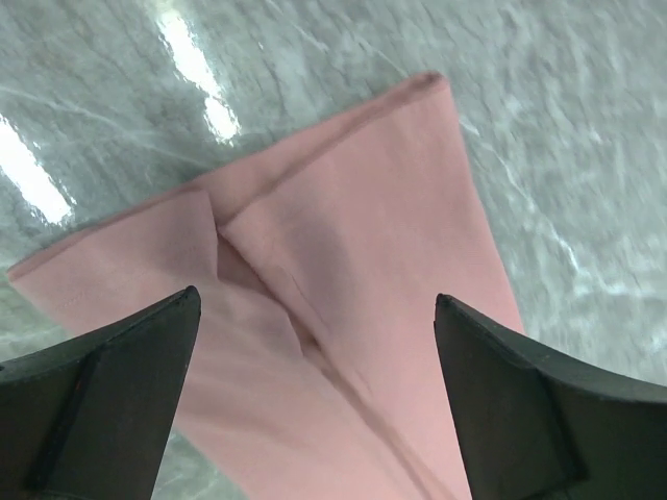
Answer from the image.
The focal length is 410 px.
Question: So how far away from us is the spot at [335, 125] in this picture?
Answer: About 214 mm.

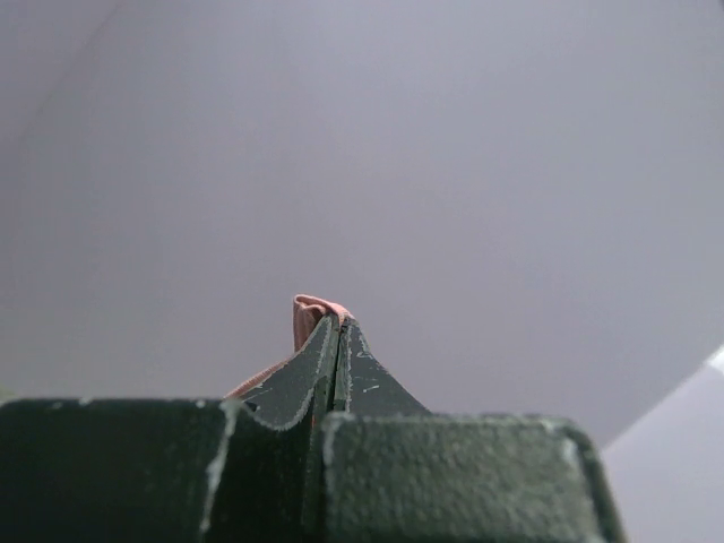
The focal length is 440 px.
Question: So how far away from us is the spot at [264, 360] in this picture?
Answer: About 776 mm.

